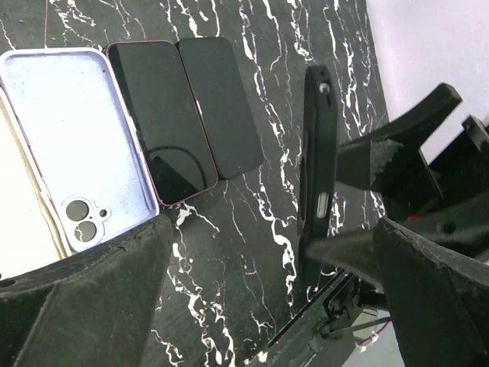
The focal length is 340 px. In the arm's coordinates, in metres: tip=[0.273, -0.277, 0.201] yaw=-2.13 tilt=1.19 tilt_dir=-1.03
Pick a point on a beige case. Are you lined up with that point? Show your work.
Beige case: at (9, 240)
Going straight down, the gripper lands at: (106, 219)
Gap right in the image ~ -0.063 m
Gap up in the image ~ -0.013 m
Image right, in the arm's axes = (cos(yaw), sin(yaw)) = (cos(-2.13), sin(-2.13)) = (-0.531, -0.848)
Image up, in the arm's axes = (-sin(yaw), cos(yaw)) = (0.848, -0.531)
Move = gap right * image right + gap up * image up = -0.063 * (-0.531, -0.848) + (-0.013) * (0.848, -0.531) = (0.022, 0.060) m
Target = tip + move = (0.273, -0.277) + (0.022, 0.060) = (0.295, -0.217) m
Length of the move = sqrt(0.022**2 + 0.060**2) = 0.064 m
Lined up (within 0.02 m)? 0.064 >= 0.02, so no
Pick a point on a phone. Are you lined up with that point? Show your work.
Phone: at (146, 64)
Going straight down, the gripper lands at: (106, 219)
Gap right in the image ~ 0.025 m
Gap up in the image ~ 0.138 m
Image right, in the arm's axes = (cos(yaw), sin(yaw)) = (cos(-2.13), sin(-2.13)) = (-0.531, -0.848)
Image up, in the arm's axes = (-sin(yaw), cos(yaw)) = (0.848, -0.531)
Move = gap right * image right + gap up * image up = 0.025 * (-0.531, -0.848) + 0.138 * (0.848, -0.531) = (0.104, -0.094) m
Target = tip + move = (0.273, -0.277) + (0.104, -0.094) = (0.377, -0.371) m
Length of the move = sqrt(0.104**2 + (-0.094)**2) = 0.140 m
Lined up (within 0.02 m)? 0.140 >= 0.02, so no
